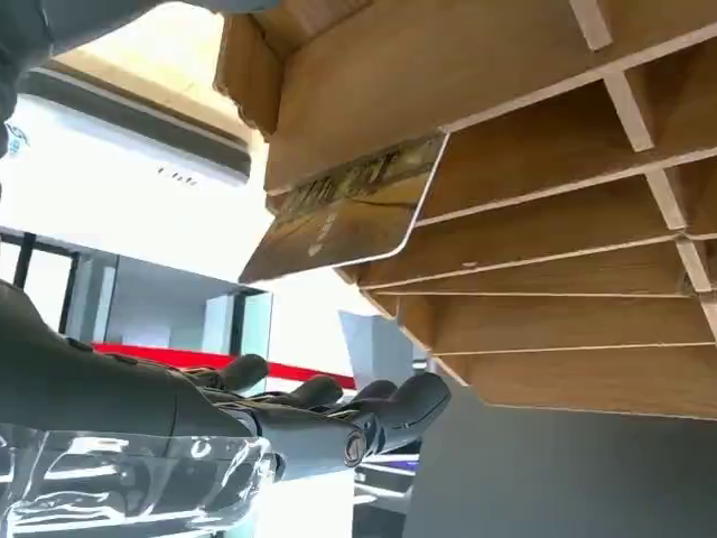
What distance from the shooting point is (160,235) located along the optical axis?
445 millimetres

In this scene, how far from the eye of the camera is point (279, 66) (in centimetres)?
16.6

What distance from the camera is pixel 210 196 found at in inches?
11.23

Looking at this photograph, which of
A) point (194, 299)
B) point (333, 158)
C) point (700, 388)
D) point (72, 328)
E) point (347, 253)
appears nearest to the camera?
point (347, 253)

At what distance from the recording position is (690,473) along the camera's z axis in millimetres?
228

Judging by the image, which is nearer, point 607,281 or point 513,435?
point 607,281

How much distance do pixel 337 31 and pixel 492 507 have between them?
0.840 ft

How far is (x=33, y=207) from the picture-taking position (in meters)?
0.379

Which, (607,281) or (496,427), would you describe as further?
(496,427)

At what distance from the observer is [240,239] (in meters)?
0.451

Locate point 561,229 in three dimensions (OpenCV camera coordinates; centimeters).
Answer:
(5.7, -1.1, 14.1)

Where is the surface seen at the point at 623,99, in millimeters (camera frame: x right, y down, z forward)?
(51, -33, 97)

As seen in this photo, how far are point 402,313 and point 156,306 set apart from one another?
13.983ft

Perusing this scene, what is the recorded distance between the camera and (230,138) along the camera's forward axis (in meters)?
0.275

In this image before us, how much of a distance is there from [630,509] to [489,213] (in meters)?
0.177

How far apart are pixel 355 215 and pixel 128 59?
0.168 metres

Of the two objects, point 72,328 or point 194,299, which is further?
point 194,299

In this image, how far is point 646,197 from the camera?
0.129 metres

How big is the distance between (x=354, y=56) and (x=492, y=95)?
0.053 meters

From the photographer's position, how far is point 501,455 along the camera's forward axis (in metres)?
0.285

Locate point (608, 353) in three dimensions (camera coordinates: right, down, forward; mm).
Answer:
(96, 33, 194)

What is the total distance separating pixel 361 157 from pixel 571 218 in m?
0.062

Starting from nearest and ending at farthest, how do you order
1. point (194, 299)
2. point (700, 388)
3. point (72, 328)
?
point (700, 388)
point (72, 328)
point (194, 299)
